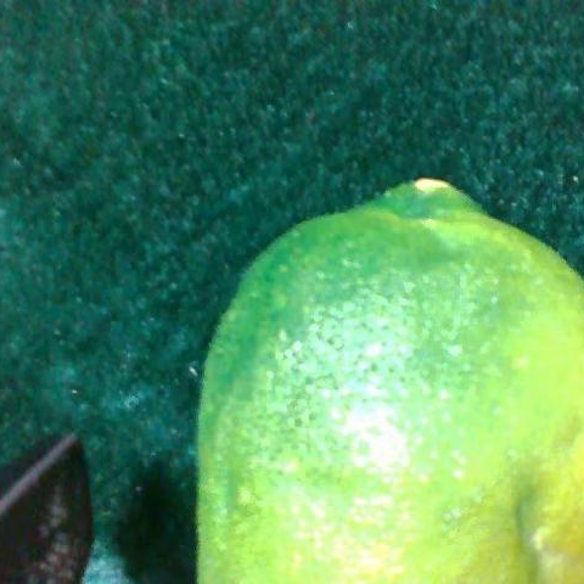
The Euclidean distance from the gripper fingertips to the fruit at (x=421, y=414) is 4.7 centimetres.
